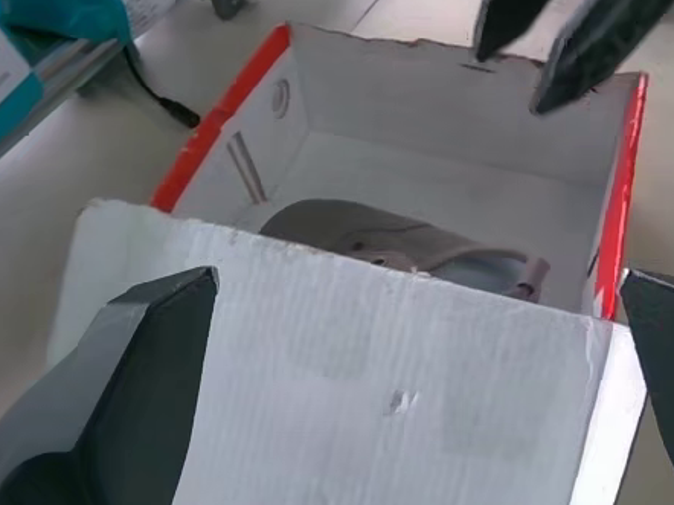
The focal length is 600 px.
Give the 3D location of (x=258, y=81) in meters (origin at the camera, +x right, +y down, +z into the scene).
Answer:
(-0.042, -0.091, 0.326)

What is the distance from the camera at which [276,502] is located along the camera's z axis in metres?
0.227

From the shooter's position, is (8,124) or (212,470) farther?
(8,124)

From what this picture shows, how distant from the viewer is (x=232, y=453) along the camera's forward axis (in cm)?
23.5

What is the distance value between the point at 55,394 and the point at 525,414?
0.551 ft

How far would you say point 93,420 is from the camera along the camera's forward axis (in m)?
0.064

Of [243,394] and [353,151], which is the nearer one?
[243,394]

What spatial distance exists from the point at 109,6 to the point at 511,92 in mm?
225

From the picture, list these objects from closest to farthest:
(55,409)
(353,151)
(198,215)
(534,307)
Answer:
(55,409)
(534,307)
(198,215)
(353,151)

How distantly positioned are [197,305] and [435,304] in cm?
13.4

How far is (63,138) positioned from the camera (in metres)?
0.420

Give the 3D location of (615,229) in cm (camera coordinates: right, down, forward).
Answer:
(11.2, -0.9, 23.8)

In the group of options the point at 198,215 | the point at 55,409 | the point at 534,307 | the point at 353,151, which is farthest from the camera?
the point at 353,151

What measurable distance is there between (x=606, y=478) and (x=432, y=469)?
5.7cm

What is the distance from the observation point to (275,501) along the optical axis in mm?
227

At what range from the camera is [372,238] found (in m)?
0.292

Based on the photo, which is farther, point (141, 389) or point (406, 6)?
point (406, 6)

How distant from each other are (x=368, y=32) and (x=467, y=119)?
151mm

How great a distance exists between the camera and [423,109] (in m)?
0.341

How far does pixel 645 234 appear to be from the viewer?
31.5cm

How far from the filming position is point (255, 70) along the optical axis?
12.80 inches

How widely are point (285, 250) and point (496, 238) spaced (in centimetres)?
13.8

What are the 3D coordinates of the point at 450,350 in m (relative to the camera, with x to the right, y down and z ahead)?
(0.040, 0.035, 0.212)
